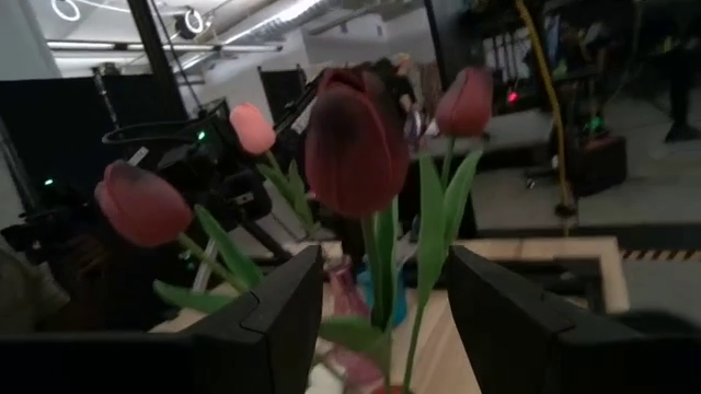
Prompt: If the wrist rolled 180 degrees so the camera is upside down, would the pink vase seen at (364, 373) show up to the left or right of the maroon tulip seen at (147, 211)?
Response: Left

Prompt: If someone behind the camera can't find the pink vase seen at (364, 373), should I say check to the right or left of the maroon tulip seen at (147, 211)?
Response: Right

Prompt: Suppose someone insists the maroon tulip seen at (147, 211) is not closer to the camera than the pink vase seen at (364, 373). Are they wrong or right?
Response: Wrong

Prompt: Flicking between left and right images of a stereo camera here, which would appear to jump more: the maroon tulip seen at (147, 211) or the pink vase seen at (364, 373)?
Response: The maroon tulip

